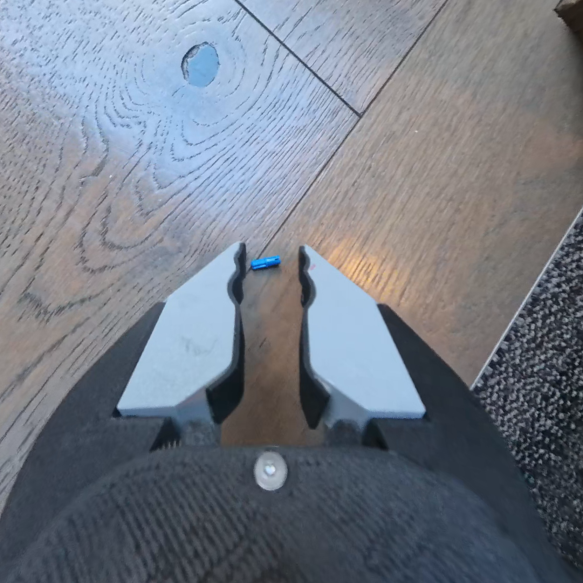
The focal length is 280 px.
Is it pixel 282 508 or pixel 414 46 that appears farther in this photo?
pixel 414 46

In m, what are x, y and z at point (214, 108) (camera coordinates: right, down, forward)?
(-0.042, -0.098, 0.141)

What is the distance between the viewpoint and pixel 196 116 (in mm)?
139

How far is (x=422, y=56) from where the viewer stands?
6.69 inches

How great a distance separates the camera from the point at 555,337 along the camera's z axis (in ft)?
0.730

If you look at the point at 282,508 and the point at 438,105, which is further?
the point at 438,105

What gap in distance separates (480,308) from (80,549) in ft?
0.734

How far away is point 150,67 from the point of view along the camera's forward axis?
13.1 centimetres

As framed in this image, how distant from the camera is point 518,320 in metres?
0.209

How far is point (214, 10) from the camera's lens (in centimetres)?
13.6

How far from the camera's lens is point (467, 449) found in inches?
2.41

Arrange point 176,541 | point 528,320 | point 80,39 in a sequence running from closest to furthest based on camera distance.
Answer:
point 176,541 → point 80,39 → point 528,320

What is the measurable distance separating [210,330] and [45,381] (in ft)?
0.371

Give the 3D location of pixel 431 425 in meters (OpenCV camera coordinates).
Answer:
(0.029, 0.028, 0.065)

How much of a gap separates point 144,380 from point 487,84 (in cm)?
25.4

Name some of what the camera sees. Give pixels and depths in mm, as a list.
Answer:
- small blue lego pin [265, 262]: 153 mm
- grey knot [201, 64]: 138 mm
- wooden plank floor [410, 156]: 175 mm

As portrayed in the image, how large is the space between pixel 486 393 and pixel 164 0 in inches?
11.92

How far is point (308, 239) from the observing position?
6.40 inches
